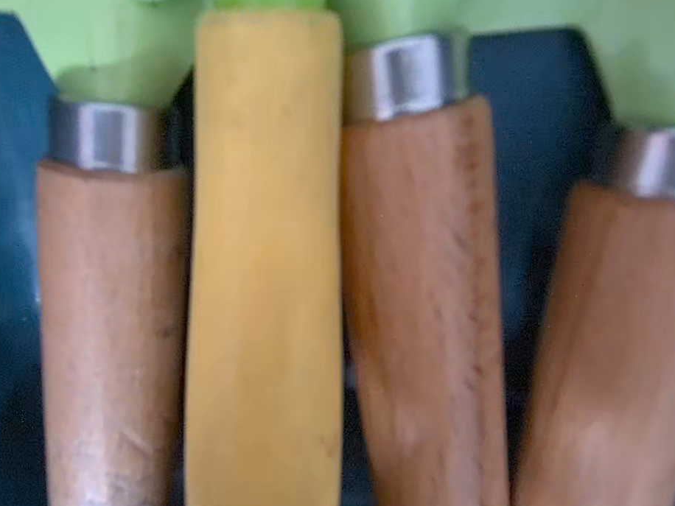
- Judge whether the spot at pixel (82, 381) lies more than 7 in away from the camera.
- No
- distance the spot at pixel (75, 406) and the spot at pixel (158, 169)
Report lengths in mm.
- About 38 mm.
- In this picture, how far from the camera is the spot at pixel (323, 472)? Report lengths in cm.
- Around 6.5 cm.
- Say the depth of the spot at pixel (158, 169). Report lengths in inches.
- 2.6 in, roughly.
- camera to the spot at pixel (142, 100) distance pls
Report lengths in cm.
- I'd say 6.5 cm.
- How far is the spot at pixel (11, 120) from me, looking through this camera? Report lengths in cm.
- The depth is 7.7 cm.
